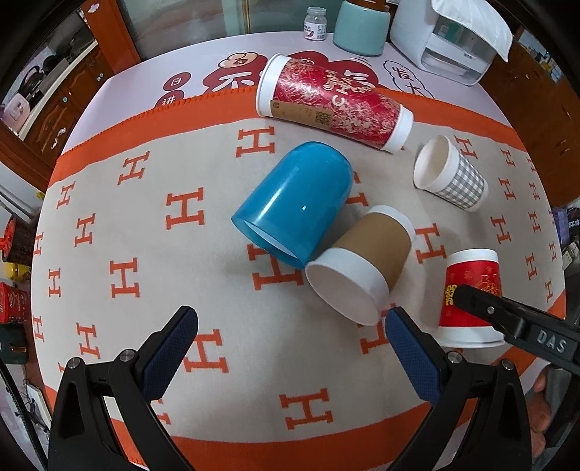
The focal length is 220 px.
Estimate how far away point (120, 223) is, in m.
0.212
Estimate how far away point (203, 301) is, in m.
0.194
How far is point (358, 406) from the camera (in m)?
0.170
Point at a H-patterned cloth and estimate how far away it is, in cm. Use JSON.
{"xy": [278, 383], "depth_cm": 17.7}
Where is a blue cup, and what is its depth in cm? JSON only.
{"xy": [290, 210], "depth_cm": 15.8}
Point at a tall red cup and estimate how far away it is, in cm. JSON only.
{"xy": [301, 92], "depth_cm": 18.7}
